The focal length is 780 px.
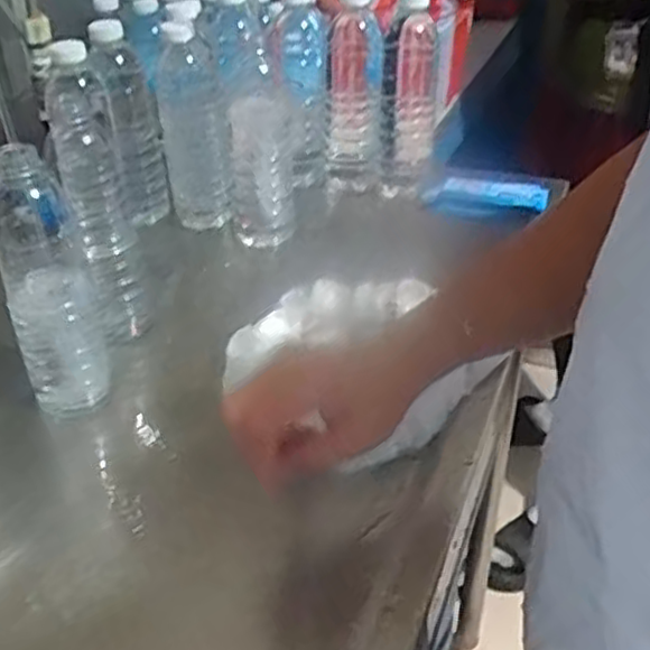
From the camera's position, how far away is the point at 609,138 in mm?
1118

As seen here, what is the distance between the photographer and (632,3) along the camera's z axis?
1.068 metres

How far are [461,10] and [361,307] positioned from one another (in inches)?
24.81

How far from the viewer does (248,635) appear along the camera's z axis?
0.456 meters

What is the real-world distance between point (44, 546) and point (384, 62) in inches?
23.02

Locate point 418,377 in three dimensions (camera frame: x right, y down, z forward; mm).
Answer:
(55, 31, 463)

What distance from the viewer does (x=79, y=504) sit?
1.770 ft

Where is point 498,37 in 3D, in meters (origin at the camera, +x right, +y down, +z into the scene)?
(0.310, -0.516, 1.458)

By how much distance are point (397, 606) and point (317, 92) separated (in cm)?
57.8

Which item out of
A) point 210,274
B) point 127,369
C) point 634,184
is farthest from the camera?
point 210,274

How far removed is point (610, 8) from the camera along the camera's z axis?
3.571 feet

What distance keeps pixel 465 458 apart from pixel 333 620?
0.153 m

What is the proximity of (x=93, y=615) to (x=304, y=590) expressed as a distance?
13.2cm

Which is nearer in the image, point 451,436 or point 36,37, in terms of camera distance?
point 451,436

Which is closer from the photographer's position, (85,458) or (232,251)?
(85,458)

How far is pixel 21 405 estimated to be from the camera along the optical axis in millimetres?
610

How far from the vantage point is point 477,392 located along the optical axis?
604 mm

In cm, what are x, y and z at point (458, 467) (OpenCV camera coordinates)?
(9.3, 10.0, 54.8)

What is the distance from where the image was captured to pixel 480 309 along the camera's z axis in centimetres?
47.3

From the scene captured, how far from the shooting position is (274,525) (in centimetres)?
52.3

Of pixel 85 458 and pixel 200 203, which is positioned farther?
pixel 200 203

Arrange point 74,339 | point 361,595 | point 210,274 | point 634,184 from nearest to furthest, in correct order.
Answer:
point 634,184, point 361,595, point 74,339, point 210,274

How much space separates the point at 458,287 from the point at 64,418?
32.5 centimetres
